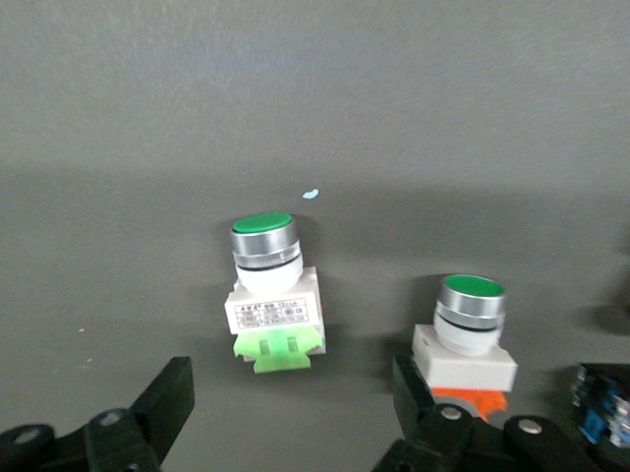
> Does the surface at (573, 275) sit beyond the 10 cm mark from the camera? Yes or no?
yes
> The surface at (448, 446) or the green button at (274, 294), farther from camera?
green button at (274, 294)
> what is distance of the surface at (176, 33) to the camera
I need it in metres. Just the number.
0.148
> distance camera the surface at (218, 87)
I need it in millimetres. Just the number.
154
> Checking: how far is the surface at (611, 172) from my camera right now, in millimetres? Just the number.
164
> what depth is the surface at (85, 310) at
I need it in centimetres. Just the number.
18.6
